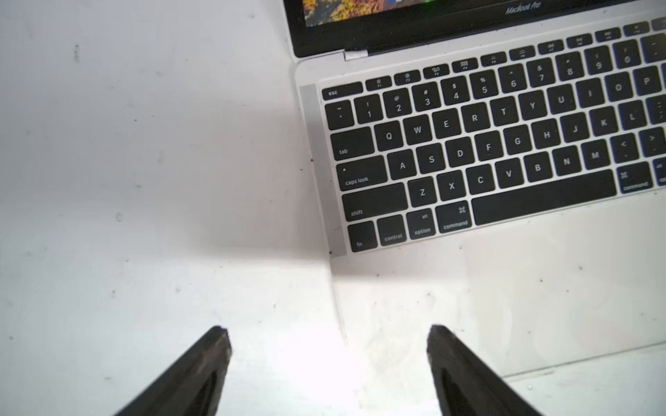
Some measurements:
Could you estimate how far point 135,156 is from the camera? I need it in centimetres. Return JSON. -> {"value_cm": 16}
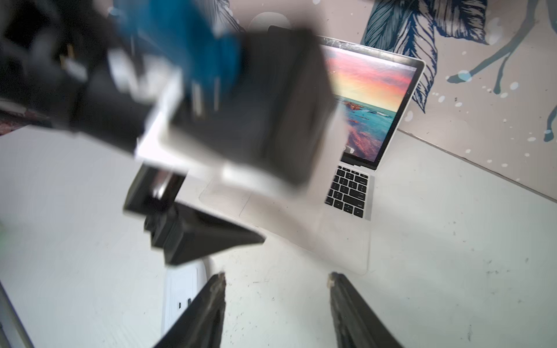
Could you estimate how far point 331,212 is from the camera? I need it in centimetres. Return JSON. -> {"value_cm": 37}
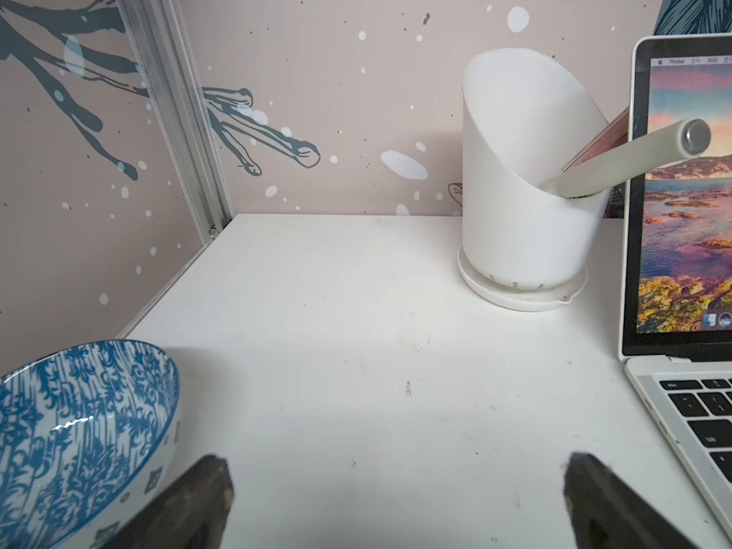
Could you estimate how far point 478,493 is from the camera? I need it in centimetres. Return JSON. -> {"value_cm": 19}
